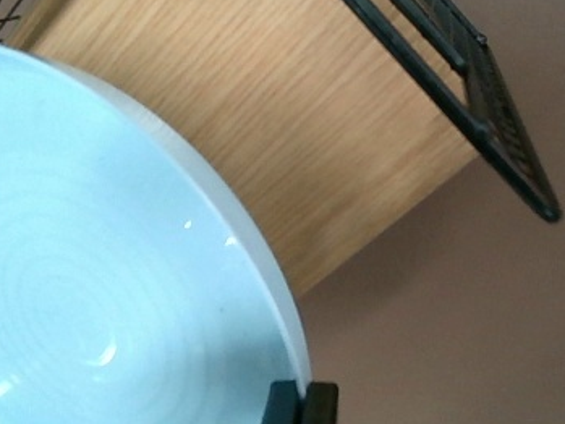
(1) How far away from the viewer does the point at <454, 363> sit (cm)?
Solution: ~44.3cm
(2) Find the distance between the point at <165, 91> and the camera. Report lengths in cm.
Solution: ~23.6cm
(3) How far does the camera sit from the point at <267, 101> (cm)?
Solution: ~22.9cm
(4) What is the true 3D distance from the point at <165, 91> to the point at <267, 101> (cm)?
Solution: ~3.8cm
(5) I need the actual distance from the point at <7, 127> to the point at <454, 363>, not the on-screen one. Report lengths in cm.
Solution: ~35.7cm
(6) please estimate depth for the point at <39, 300>
Report lengths in cm.
Solution: ~20.1cm
